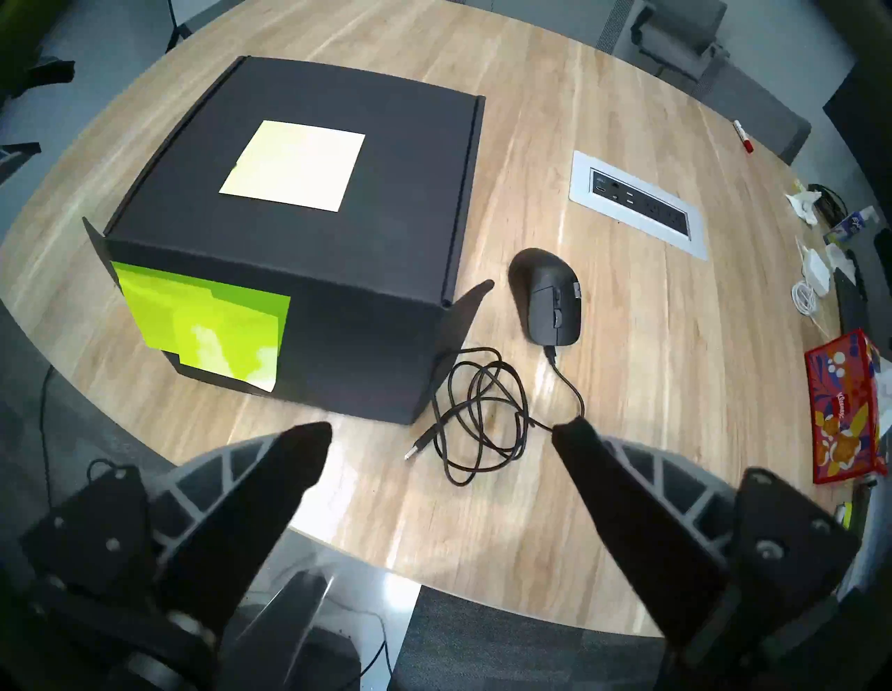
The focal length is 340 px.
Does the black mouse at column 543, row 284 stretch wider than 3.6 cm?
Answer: yes
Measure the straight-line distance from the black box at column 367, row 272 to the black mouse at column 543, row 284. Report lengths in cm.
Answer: approx. 22.1 cm
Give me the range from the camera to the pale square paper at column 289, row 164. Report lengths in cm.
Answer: approx. 21.0 cm
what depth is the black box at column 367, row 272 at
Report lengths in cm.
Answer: approx. 19.0 cm
